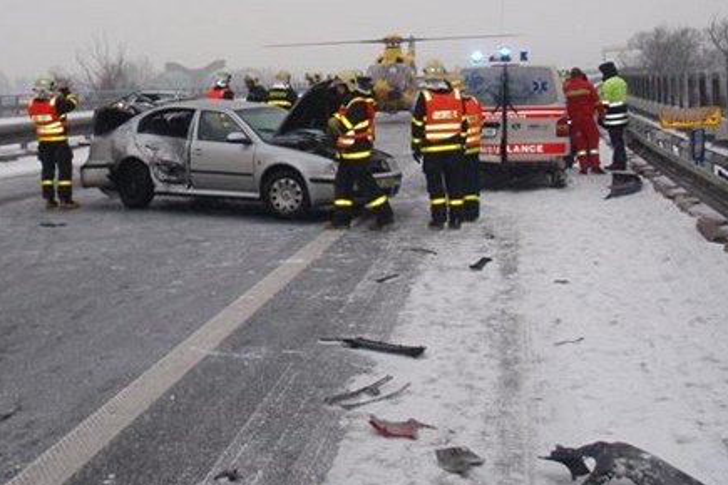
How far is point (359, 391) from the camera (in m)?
5.398
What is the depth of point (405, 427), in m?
4.824
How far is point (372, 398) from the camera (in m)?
5.273
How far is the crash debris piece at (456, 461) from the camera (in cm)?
440.6
